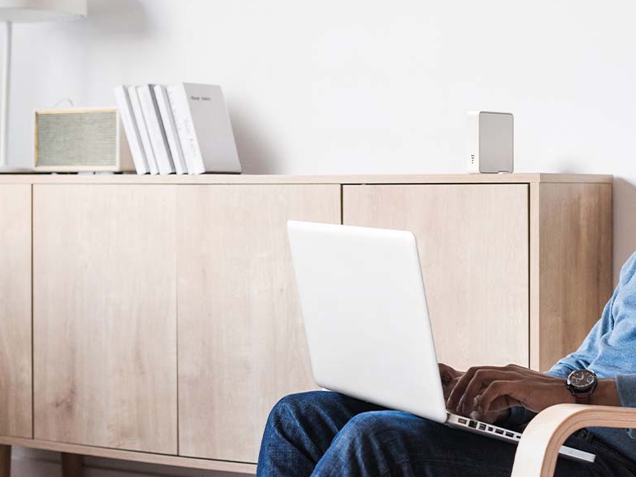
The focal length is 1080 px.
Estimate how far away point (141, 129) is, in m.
2.79
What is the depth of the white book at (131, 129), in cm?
279.1
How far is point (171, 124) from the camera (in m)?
2.75
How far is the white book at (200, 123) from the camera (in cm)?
275.6
